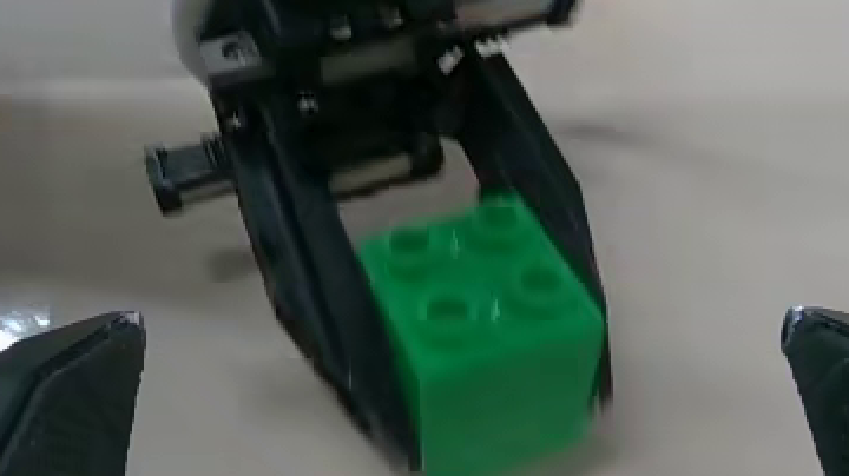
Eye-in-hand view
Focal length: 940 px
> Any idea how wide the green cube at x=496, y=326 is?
1.3 inches
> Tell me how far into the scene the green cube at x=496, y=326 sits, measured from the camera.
6.0 inches
